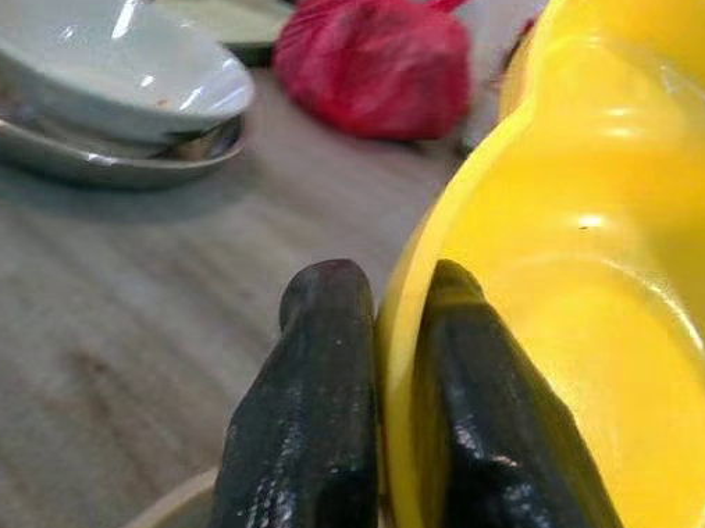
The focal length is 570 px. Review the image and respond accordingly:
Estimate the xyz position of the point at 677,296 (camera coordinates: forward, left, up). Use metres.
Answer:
(0.153, -0.089, -0.009)

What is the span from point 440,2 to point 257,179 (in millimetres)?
245

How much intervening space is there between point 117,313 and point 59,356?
30 millimetres

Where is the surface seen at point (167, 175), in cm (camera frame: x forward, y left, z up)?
(28.0, 9.2, 4.4)

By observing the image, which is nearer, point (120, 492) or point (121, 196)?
point (120, 492)

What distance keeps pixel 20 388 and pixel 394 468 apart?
0.534ft

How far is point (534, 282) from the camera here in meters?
0.137

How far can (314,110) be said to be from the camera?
1.550ft

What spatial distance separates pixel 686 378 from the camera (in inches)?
5.78

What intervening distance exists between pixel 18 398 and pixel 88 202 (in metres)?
0.123

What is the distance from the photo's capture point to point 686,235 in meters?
0.152

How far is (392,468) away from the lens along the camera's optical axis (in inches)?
2.68

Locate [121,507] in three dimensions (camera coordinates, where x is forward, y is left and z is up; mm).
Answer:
(162, 66, -70)

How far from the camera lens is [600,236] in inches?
5.80

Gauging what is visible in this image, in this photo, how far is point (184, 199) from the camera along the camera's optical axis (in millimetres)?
307

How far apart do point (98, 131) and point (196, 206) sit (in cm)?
6.4

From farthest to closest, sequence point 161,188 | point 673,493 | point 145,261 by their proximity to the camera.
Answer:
point 161,188 > point 145,261 > point 673,493

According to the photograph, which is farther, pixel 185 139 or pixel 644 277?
pixel 185 139

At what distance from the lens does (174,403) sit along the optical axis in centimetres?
19.9

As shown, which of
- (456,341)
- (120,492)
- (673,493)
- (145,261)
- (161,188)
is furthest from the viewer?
(161,188)

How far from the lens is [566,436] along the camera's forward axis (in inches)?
2.41

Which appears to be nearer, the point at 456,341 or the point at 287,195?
the point at 456,341

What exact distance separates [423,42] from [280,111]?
127 millimetres
